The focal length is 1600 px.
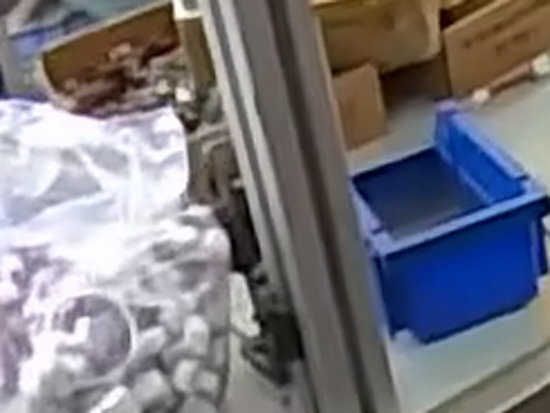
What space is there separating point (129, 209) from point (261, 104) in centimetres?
9.8

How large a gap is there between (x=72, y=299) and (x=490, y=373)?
0.247 m

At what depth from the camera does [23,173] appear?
80.2 centimetres

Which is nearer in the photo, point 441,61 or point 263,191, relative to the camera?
point 263,191

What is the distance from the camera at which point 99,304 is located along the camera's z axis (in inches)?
29.62

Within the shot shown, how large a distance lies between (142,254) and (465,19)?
1.311 ft

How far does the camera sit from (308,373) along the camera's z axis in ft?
2.652

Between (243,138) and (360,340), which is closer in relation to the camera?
(243,138)

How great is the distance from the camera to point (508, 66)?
44.72 inches

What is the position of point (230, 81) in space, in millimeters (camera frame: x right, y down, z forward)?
(-20, -55, 715)

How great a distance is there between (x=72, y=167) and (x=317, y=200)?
129mm

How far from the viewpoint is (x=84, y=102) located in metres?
1.168

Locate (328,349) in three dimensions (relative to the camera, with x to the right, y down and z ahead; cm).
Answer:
(2.7, 7.1, 79.4)

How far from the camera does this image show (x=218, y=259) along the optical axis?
2.632ft

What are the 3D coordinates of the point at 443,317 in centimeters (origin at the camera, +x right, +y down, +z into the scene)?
(9.3, 6.2, 88.2)

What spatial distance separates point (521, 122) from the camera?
1067mm

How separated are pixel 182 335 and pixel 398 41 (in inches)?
14.47

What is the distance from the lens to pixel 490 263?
2.886 ft

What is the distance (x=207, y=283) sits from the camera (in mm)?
772

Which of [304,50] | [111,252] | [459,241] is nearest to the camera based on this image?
[304,50]

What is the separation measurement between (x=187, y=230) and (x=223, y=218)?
0.064 ft

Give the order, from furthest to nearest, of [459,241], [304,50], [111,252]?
[459,241] → [111,252] → [304,50]
